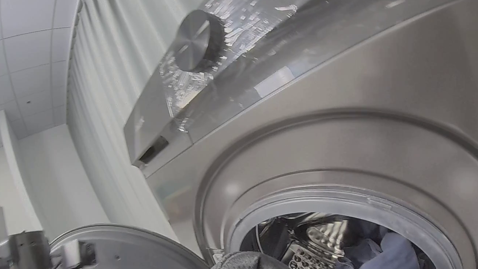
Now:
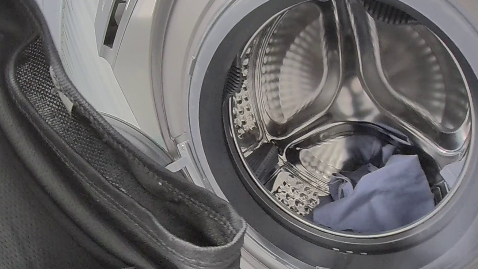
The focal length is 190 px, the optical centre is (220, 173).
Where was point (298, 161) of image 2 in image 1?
[306, 237]
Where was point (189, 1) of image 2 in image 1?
[237, 173]
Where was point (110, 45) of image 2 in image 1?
[146, 162]
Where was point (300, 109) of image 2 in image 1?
hidden
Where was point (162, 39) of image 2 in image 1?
[207, 186]
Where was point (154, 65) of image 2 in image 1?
[197, 202]
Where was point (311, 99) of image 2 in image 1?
hidden
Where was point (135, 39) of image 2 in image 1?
[179, 177]
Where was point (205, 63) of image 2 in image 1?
[251, 224]
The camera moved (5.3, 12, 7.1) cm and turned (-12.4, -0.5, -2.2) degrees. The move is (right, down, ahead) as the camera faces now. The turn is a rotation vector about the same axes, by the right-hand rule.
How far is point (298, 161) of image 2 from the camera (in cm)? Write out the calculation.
In image 1: (306, 237)
Lens distortion: too large to triangulate
Estimated depth ~ 50.6 cm
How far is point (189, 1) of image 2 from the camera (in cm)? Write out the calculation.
In image 1: (237, 173)
Lens distortion: too large to triangulate
Estimated depth ~ 14.4 cm
